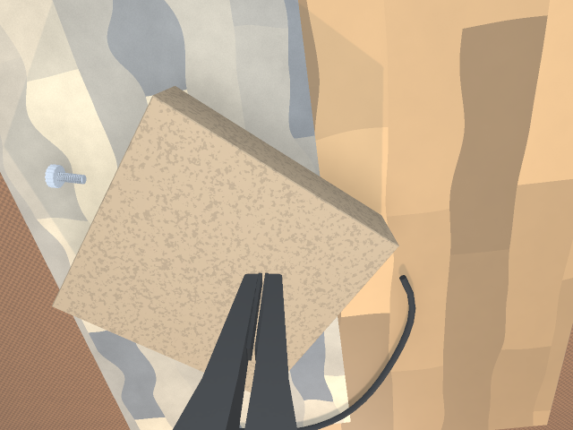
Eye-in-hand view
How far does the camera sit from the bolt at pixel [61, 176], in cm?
About 30.6 cm.
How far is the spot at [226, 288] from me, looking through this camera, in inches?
About 11.9 in.
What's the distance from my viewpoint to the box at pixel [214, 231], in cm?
About 28.0 cm.
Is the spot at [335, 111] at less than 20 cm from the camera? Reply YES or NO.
NO.
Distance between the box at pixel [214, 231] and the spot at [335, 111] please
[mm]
About 135 mm.
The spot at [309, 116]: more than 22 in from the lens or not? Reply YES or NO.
NO.
